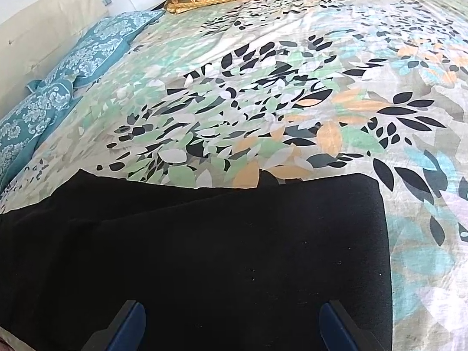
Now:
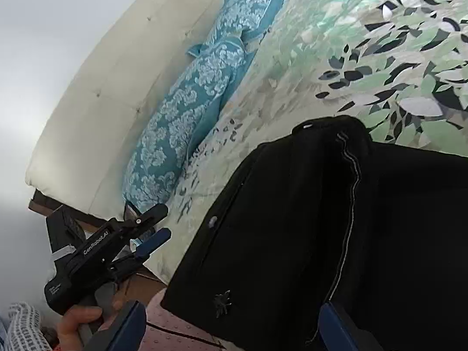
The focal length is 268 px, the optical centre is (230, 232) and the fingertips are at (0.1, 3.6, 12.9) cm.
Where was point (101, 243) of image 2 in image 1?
out of view
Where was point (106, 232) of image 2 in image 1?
out of view
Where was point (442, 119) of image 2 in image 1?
[184, 164]
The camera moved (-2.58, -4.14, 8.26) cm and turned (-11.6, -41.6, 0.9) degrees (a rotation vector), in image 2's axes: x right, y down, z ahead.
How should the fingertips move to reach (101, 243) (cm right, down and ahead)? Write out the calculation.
Match in image 1: out of view, so can't triangulate
Estimated depth ≈ 25.3 cm
Right of the camera ≈ -13.3 cm
Down from the camera ≈ 1.2 cm
From the fingertips = (right, down, depth) − fingertips = (-13.3, 1.2, 25.3) − (0.1, 3.6, 12.9) = (-13.4, -2.4, 12.4) cm
Between the fingers? no
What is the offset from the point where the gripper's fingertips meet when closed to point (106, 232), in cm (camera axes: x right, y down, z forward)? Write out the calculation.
Match in image 1: out of view, so can't triangulate
Estimated depth ≈ 25.6 cm
Right of the camera ≈ -12.8 cm
Down from the camera ≈ 0.0 cm
From the fingertips = (right, down, depth) − fingertips = (-12.8, 0.0, 25.6) − (0.1, 3.6, 12.9) = (-12.9, -3.6, 12.7) cm
Between the fingers? no
